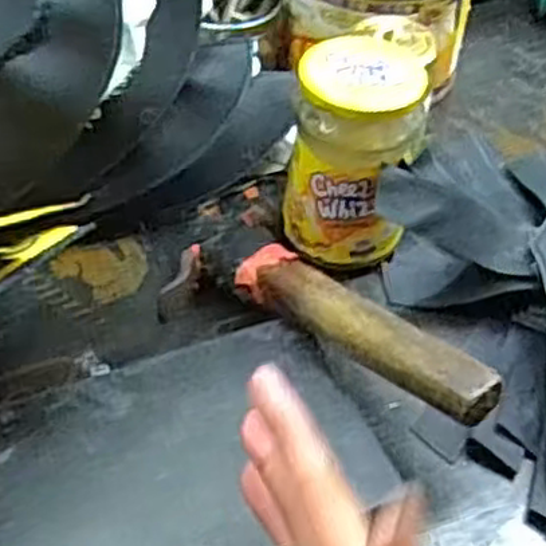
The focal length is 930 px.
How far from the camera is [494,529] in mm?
478

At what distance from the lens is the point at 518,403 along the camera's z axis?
518mm

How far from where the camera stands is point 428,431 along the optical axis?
515 millimetres

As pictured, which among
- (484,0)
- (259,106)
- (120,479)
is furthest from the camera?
(484,0)

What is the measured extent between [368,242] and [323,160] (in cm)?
6.9

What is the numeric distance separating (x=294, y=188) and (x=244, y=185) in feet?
0.25

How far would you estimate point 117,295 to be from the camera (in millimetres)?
573

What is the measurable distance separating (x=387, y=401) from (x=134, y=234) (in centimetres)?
20.0

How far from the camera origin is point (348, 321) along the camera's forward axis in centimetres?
49.6

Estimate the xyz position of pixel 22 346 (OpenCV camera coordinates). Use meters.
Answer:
(-0.143, 0.042, 0.544)

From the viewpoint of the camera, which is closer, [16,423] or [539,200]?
[16,423]

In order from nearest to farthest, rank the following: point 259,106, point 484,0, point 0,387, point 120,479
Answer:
point 120,479
point 0,387
point 259,106
point 484,0

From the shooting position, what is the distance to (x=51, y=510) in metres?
0.45

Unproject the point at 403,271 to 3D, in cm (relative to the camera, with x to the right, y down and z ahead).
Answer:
(8.3, -0.1, 58.9)

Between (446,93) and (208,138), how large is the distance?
0.763 ft

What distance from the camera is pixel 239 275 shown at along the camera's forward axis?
54.1 cm

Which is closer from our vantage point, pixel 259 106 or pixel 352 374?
pixel 352 374

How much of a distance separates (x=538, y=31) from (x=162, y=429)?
52.4 centimetres

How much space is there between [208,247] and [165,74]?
107 mm

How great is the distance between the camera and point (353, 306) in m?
0.51

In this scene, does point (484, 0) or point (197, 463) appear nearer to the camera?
point (197, 463)

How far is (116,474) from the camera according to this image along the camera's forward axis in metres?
0.47

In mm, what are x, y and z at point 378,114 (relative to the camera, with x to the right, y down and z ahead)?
(59, -89, 516)
